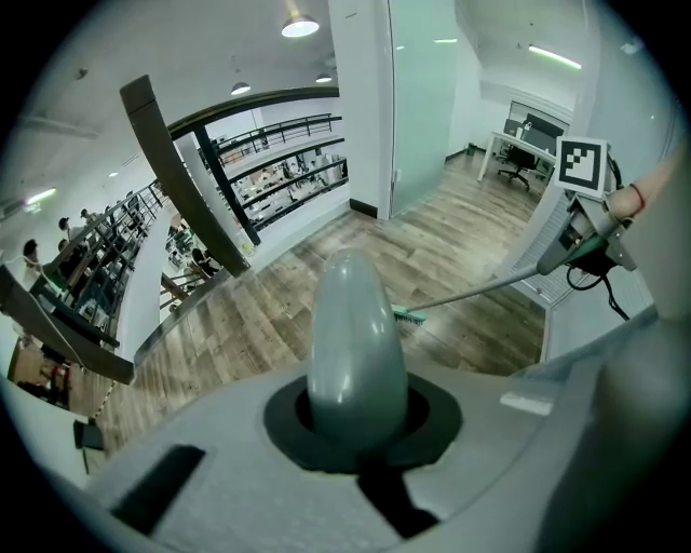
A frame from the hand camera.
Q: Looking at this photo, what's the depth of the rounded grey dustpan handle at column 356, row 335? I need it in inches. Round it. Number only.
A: 3
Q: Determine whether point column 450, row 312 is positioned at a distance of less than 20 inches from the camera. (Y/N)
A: N
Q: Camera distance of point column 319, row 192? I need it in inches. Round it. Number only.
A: 49
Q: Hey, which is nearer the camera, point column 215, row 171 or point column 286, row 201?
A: point column 215, row 171
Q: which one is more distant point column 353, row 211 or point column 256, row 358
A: point column 353, row 211
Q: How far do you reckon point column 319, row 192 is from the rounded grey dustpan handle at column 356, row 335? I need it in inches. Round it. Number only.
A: 55
